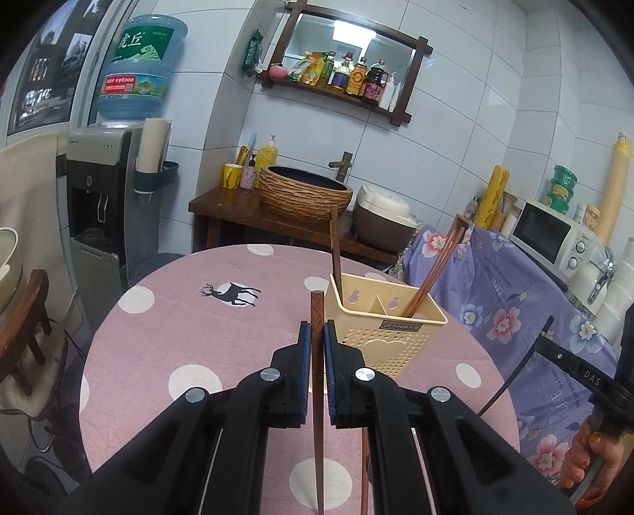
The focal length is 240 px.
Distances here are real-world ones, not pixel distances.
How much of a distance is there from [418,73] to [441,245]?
919 mm

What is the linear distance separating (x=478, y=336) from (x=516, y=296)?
0.23m

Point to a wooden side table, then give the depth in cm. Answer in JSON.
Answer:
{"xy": [238, 210], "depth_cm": 80.2}

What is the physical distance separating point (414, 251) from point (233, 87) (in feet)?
3.15

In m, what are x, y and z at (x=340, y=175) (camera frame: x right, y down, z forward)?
(0.106, -0.424, 1.090)

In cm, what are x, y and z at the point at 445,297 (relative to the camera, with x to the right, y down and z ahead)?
(49.8, 12.3, 84.6)

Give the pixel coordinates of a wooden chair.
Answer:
(28, 317)

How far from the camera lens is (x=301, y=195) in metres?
0.79

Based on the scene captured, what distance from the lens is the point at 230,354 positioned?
31.0 centimetres

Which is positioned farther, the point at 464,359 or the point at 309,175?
the point at 309,175

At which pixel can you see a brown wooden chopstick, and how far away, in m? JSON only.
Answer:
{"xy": [317, 305], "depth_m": 0.118}

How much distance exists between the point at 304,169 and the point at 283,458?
1176mm

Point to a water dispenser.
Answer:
[99,190]

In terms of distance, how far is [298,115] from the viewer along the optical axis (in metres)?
1.02

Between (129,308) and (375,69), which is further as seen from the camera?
(375,69)

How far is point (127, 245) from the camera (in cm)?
64.9

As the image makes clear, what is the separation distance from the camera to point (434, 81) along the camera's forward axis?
896 millimetres

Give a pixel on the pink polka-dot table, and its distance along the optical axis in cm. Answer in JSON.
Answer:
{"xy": [178, 317], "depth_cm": 33.1}

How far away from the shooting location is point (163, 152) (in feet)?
1.85

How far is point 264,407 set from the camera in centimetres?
6.3

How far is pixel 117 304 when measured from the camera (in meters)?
0.29

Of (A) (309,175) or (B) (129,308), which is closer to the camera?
(B) (129,308)

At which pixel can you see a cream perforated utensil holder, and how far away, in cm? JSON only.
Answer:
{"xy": [386, 329], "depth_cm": 24.1}
